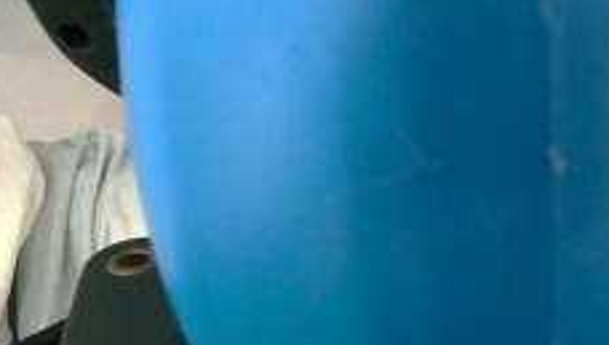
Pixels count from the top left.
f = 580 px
Prompt: Is the spot at <137, 258> or is the spot at <391, 143> the farther one from the camera? Use a full sentence.
Response: Between the spot at <137, 258> and the spot at <391, 143>, the object deeper in the scene is the spot at <137, 258>.

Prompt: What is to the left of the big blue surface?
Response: Pale fabric and black parts

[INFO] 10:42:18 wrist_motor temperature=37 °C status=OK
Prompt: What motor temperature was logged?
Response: 37 °C

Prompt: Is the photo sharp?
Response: No, the photo is soft and somewhat blurry.

Prompt: From this vantage point, how far off is the blue wall seen at <508, 124>? Use a full sentence.
Response: Measured from the camera, the blue wall seen at <508, 124> is 46 millimetres away.

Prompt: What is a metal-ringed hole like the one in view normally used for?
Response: It normally holds a screw, bolt or pin.

Prompt: Work out how far the spot at <391, 244> is from the blue wall seen at <508, 124>. Use a full sentence.
Response: distance from the spot at <391, 244> to the blue wall seen at <508, 124> is roughly 15 millimetres

Prompt: How much distance separates the camera from the spot at <522, 86>? Use a full sentence.
Response: The distance between the camera and the spot at <522, 86> comes out to 45 millimetres.

